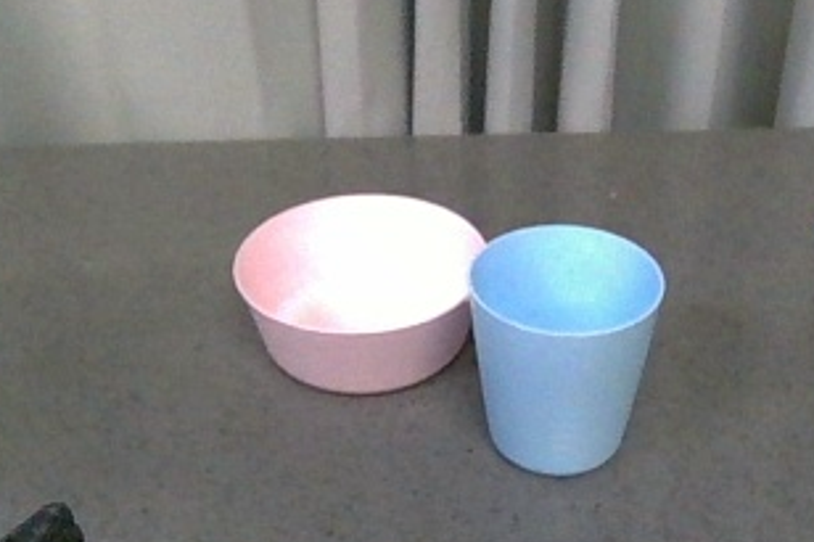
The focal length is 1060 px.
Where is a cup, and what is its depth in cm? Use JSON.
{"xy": [569, 294], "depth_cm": 45.5}
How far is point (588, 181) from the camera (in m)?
0.67
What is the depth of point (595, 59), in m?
0.69
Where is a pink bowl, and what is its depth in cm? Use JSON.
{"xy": [352, 281], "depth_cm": 55.0}
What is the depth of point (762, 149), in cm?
70.3
